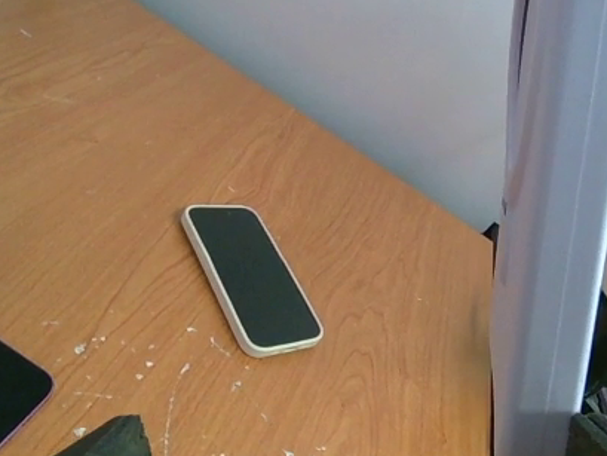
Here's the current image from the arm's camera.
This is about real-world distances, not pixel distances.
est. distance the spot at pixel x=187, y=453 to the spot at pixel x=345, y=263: 27.2 centimeters
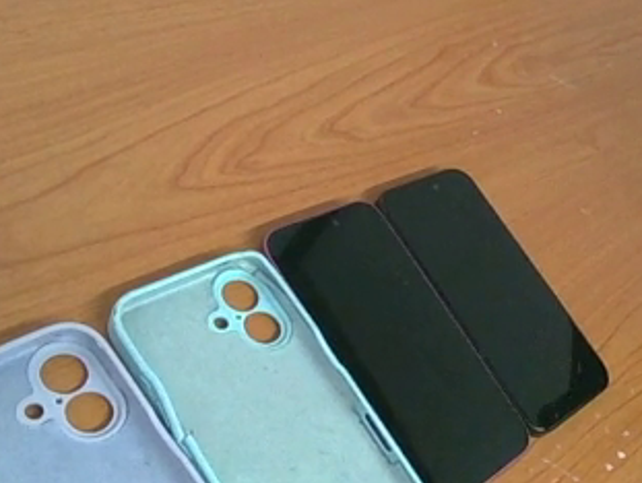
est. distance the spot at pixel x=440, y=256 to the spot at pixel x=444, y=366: 6.3 centimeters
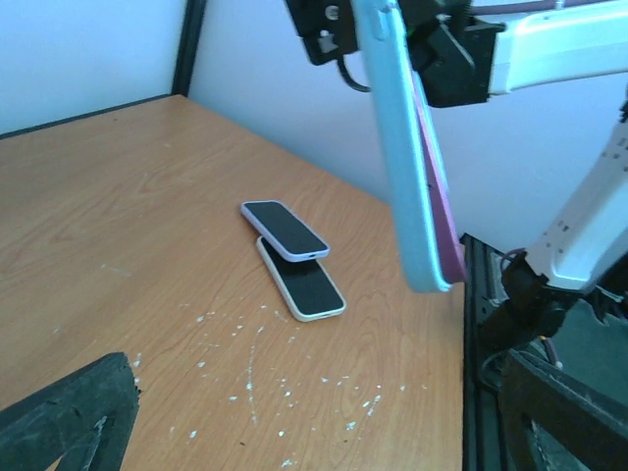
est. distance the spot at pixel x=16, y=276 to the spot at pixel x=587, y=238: 60.5 centimeters
